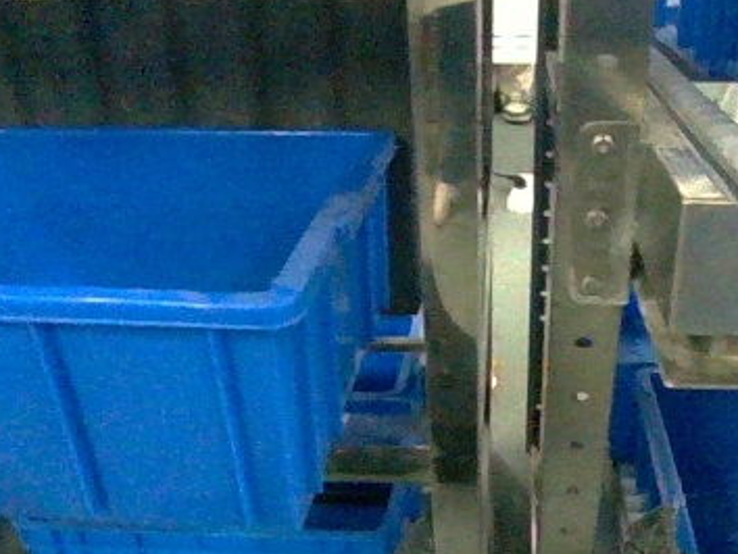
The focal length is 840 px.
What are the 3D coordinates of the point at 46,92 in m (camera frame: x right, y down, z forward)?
(-0.283, -0.161, 0.804)

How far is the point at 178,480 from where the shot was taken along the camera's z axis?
19.86 inches

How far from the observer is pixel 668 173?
438mm

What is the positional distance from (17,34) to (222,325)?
483 millimetres

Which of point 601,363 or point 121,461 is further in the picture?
point 601,363

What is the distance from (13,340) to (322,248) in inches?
6.80

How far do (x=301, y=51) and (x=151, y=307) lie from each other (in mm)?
366

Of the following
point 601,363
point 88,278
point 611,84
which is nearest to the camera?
point 611,84

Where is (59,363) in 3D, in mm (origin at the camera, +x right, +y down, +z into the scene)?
(-167, 48, 478)

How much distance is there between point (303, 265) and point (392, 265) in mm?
281

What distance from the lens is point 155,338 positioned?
461mm

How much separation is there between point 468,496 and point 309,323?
0.226m

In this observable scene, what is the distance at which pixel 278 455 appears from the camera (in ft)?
1.596

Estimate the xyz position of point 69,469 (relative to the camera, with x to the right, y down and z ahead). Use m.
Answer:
(-0.176, 0.115, 0.512)

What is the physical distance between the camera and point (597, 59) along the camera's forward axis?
1.576 feet

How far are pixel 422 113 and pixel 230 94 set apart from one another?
0.331 metres

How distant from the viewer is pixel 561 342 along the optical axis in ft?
1.919

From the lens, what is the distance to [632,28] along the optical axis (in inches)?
18.50

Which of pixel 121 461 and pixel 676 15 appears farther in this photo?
pixel 676 15

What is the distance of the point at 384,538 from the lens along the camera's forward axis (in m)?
0.841

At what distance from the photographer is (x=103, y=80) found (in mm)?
788

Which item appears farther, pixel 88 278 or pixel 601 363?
pixel 88 278

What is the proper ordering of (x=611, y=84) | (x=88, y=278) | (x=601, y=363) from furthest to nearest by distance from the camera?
(x=88, y=278) > (x=601, y=363) > (x=611, y=84)
